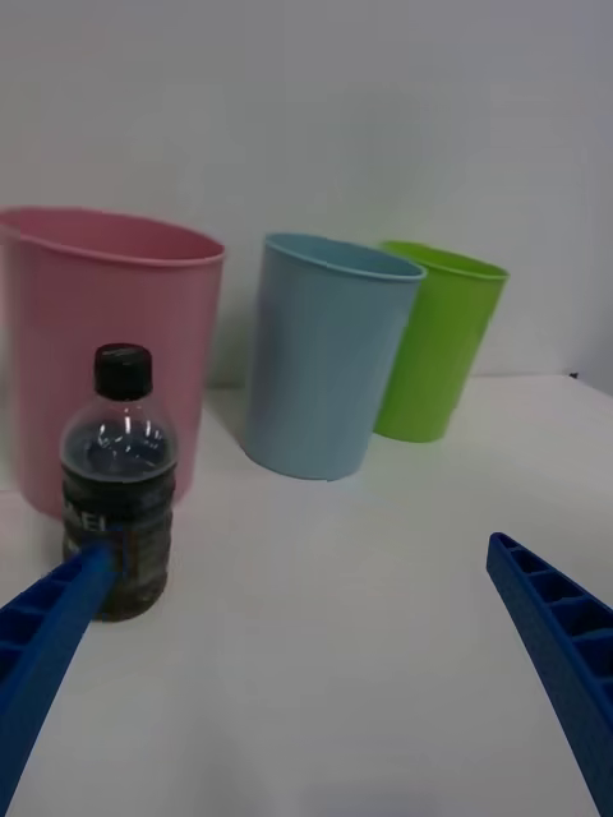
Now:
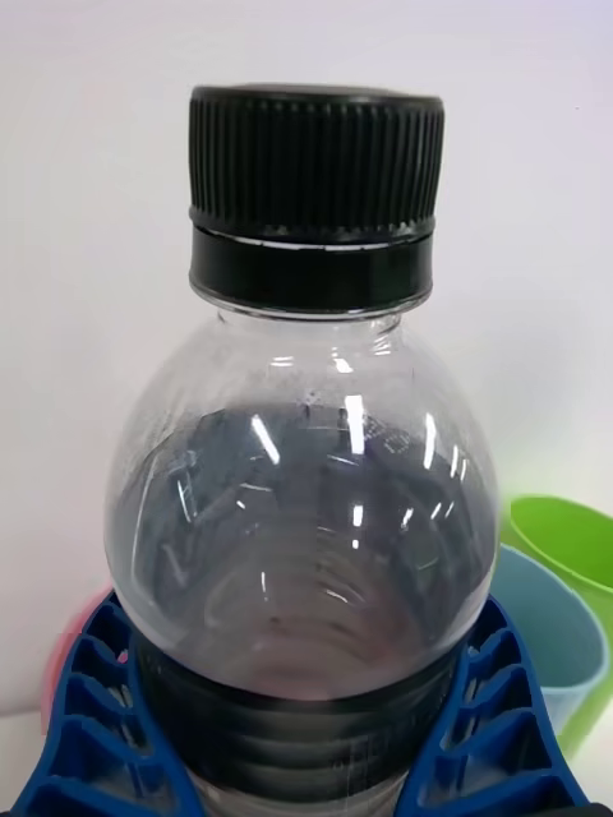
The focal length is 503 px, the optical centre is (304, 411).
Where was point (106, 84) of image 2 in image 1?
out of view
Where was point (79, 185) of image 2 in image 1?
out of view
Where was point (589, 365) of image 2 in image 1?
[448, 122]
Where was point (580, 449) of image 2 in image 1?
[449, 208]
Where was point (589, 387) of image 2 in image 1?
[450, 145]
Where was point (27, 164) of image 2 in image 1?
out of view
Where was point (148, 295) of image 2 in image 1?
out of view
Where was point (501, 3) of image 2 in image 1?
out of view
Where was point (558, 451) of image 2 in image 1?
[429, 207]
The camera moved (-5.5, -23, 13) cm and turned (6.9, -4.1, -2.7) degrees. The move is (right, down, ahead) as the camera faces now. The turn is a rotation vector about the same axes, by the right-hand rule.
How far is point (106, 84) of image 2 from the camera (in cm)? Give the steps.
Same point in image 1: out of view, so can't triangulate
Depth ~ 29.1 cm
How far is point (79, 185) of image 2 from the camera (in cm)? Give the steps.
Same point in image 1: out of view, so can't triangulate
Depth ~ 30.5 cm
